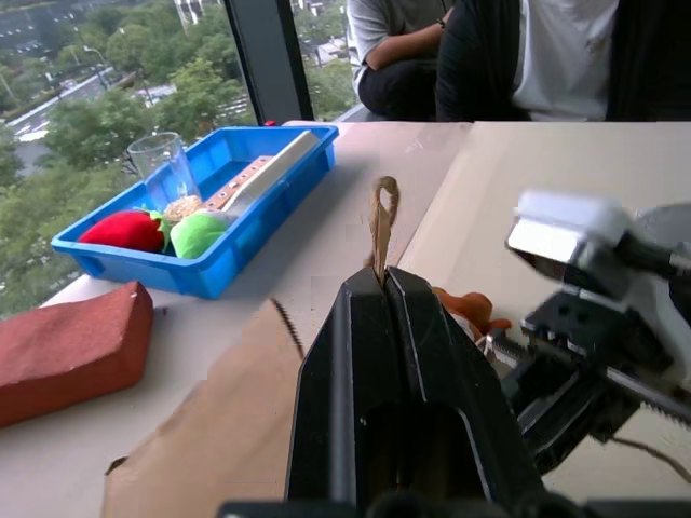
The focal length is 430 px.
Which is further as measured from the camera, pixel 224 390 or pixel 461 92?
pixel 461 92

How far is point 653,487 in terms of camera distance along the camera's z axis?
0.233 metres

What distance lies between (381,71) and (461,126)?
0.448m

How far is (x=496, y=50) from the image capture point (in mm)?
820

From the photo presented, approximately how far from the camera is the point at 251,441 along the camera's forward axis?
11.73 inches

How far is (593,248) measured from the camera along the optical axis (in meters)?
0.163

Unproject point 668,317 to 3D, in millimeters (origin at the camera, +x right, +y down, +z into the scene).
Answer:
(132, 23, 172)

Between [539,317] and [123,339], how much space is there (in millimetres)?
314

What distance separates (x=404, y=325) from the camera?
7.1cm

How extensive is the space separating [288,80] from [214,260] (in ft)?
2.872

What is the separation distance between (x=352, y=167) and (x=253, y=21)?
2.375ft

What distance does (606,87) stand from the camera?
822mm

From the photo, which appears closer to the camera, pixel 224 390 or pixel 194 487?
pixel 194 487

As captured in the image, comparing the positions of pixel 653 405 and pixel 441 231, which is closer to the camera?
pixel 653 405

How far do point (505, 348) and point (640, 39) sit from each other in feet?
2.693

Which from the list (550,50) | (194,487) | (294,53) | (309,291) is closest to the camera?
(194,487)

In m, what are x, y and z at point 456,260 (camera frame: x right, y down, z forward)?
(0.110, -0.001, 0.420)

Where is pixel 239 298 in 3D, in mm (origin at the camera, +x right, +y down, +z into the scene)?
(-106, 37, 433)

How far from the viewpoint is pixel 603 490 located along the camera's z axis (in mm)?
236

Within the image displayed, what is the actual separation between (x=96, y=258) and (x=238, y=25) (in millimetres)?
904

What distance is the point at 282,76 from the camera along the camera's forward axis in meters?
1.144

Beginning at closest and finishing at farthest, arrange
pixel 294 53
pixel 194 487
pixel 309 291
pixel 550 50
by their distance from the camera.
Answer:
pixel 194 487
pixel 309 291
pixel 550 50
pixel 294 53

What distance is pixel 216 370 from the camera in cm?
36.0
